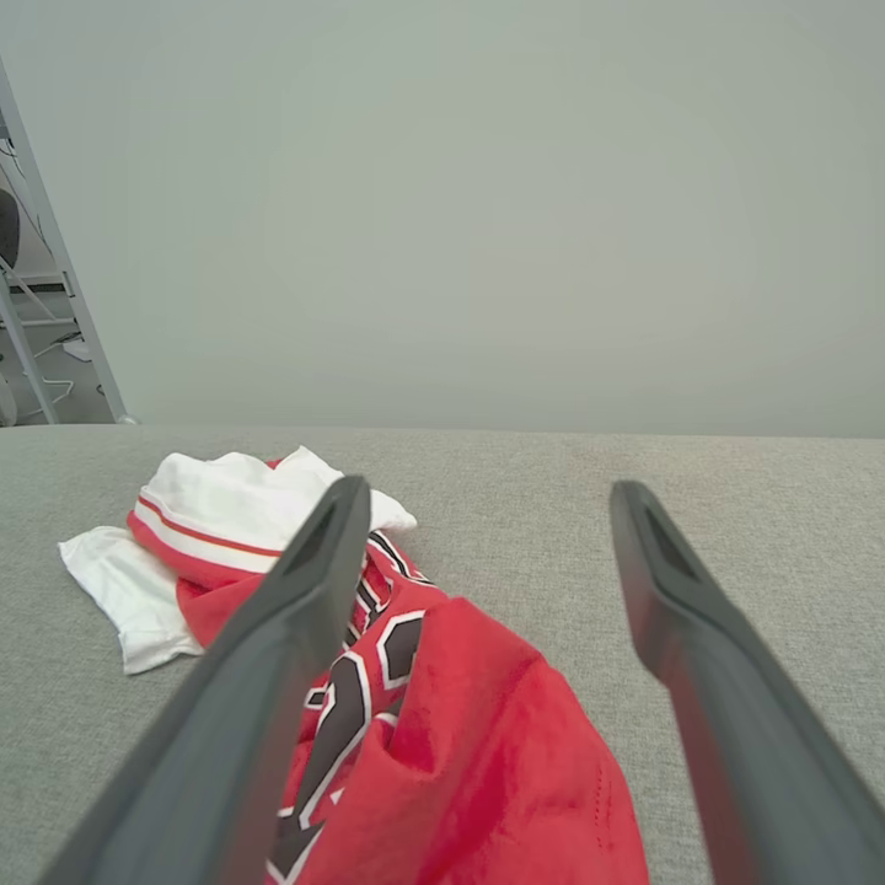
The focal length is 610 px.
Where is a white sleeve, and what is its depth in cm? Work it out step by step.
Location: (122, 575)
Edges: (104, 613), (173, 575)
Apparent size = √((173 − 104)² + (613 − 575)²) = 79 px
Physical size ≈ 3.8 cm
Distance from the camera = focal length × physical size / apparent size = 610 × 3.8 / 79 = 29.3 cm
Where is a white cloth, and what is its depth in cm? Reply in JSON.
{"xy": [226, 505], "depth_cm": 30.1}
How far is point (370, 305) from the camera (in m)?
0.660
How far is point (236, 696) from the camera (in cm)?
6.7
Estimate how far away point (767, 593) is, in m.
0.286
